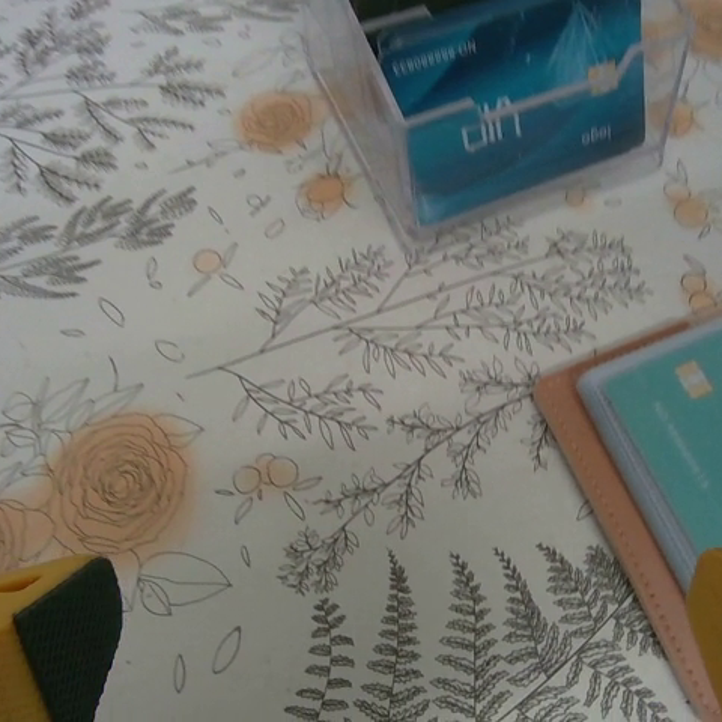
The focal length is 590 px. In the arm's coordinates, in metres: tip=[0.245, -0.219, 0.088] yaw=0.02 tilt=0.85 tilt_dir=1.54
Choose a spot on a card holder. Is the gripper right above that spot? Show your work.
Card holder: at (599, 467)
Going straight down, the gripper lands at: (387, 597)
Offset right in the image ~ 0.064 m
Offset up in the image ~ 0.035 m
Image right, in the arm's axes = (cos(yaw), sin(yaw)) = (cos(0.02), sin(0.02)) = (1.000, 0.020)
Image up, in the arm's axes = (-sin(yaw), cos(yaw)) = (-0.020, 1.000)
Move = offset right * image right + offset up * image up = 0.064 * (1.000, 0.020) + 0.035 * (-0.020, 1.000) = (0.063, 0.036) m
Goal = tip + move = (0.245, -0.219) + (0.063, 0.036) = (0.308, -0.183) m
Length of the move = sqrt(0.063**2 + 0.036**2) = 0.073 m
Lined up (within 0.02 m)? 0.073 >= 0.02, so no
